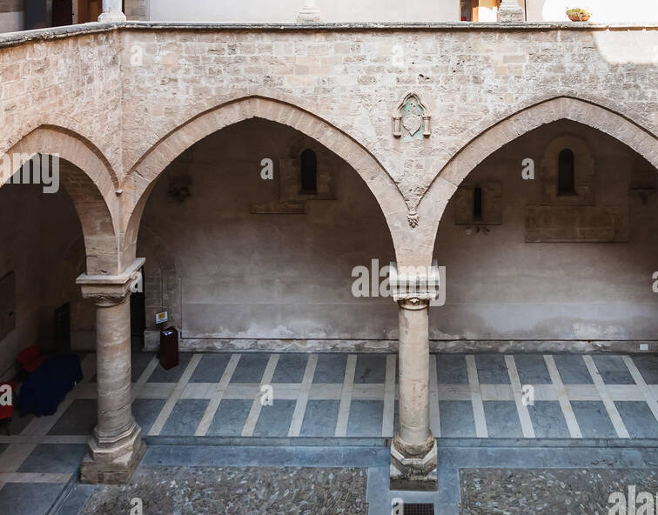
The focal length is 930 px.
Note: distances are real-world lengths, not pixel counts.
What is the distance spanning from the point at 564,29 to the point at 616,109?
3.56 feet

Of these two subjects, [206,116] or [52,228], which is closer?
[206,116]

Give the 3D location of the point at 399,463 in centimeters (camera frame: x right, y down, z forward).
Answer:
(85, 251, 1118)

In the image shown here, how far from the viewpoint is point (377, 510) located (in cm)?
1057

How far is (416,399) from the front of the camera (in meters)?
11.3

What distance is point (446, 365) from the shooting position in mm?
14605

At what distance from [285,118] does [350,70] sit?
940 millimetres

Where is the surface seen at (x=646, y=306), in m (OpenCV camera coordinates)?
(5.15, 0.79, 14.77)

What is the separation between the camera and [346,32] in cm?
1073

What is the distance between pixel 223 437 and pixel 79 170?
163 inches

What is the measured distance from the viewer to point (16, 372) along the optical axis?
1446cm

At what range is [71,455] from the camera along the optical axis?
1206 cm

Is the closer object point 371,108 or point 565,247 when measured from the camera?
point 371,108

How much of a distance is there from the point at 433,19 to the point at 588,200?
373 centimetres

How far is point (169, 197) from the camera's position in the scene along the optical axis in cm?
1514

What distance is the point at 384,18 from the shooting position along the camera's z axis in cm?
1461

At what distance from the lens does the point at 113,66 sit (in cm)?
1087

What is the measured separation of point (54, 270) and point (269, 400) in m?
4.53

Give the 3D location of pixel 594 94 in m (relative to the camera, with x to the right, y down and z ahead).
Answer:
(3.04, -1.87, 10.63)

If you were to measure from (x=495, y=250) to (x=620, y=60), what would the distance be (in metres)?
4.86

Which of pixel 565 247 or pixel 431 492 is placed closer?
pixel 431 492
